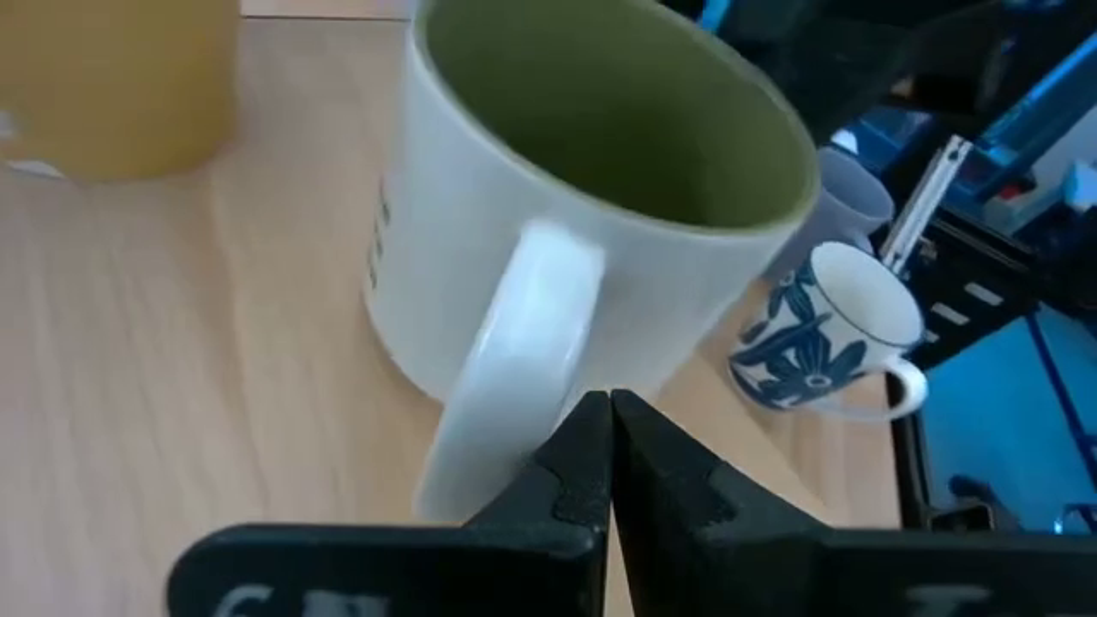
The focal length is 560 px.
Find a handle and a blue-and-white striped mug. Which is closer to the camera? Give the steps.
Handle: pixel (527, 350), depth ~ 8.7 cm
Blue-and-white striped mug: pixel (832, 333), depth ~ 33.2 cm
Comparison: 8.7 < 33.2
Answer: handle
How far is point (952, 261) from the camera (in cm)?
67.6
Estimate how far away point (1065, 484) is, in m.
1.858
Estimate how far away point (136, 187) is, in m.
0.172
